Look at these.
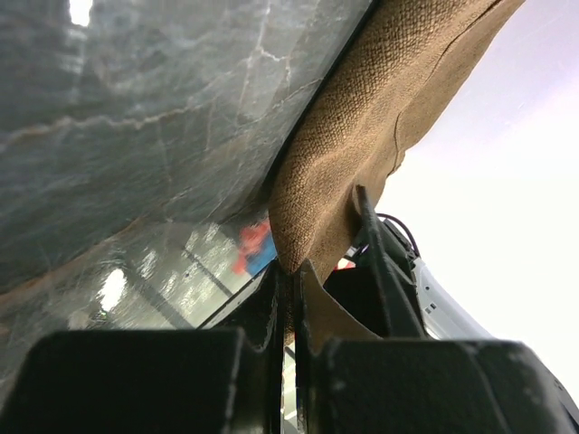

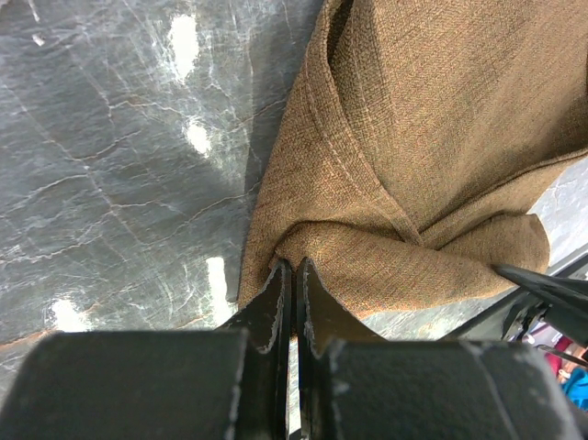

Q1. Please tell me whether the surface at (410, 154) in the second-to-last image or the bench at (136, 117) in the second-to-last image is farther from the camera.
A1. The surface at (410, 154) in the second-to-last image

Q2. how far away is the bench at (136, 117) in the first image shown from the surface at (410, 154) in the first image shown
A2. 0.82 m

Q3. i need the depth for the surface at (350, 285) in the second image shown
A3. 0.16 m

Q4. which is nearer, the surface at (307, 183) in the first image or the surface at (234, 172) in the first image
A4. The surface at (234, 172) in the first image

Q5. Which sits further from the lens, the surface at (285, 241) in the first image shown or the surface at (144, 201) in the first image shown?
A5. The surface at (285, 241) in the first image shown

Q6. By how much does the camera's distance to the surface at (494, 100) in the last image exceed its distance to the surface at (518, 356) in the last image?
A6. 0.15 m

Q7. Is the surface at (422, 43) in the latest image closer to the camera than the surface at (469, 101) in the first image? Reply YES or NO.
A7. YES

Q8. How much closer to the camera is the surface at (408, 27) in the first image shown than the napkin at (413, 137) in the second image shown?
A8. 0.08 m

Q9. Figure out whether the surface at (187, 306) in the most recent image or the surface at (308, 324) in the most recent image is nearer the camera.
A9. The surface at (308, 324) in the most recent image

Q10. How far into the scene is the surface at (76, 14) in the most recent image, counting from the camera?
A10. 0.08 m

